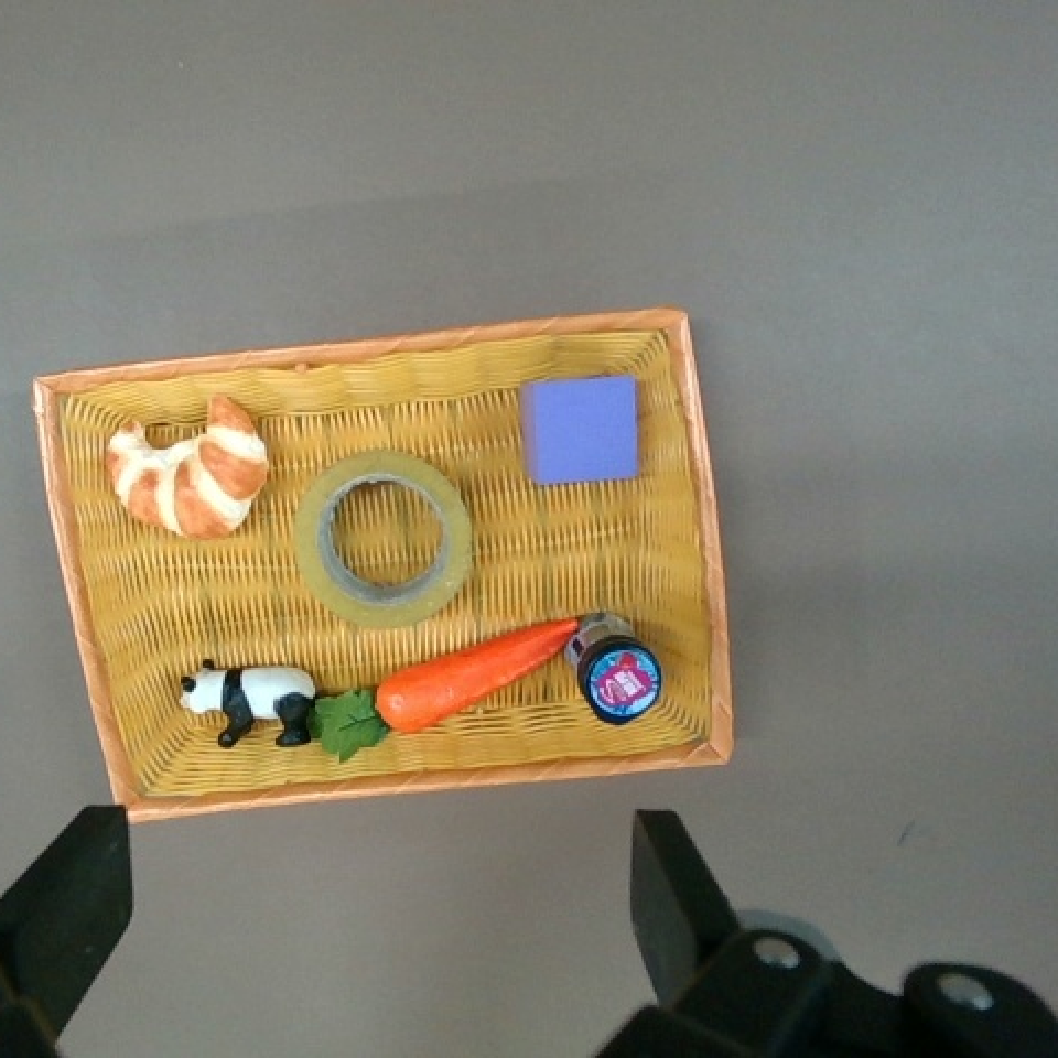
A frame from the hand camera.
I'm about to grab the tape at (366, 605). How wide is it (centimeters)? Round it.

11 centimeters.

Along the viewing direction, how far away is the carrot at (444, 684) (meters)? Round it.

0.56 meters.

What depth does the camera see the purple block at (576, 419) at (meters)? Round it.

0.50 meters.

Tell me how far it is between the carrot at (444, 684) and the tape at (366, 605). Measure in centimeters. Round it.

8 centimeters.

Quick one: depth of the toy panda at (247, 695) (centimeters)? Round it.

56 centimeters.

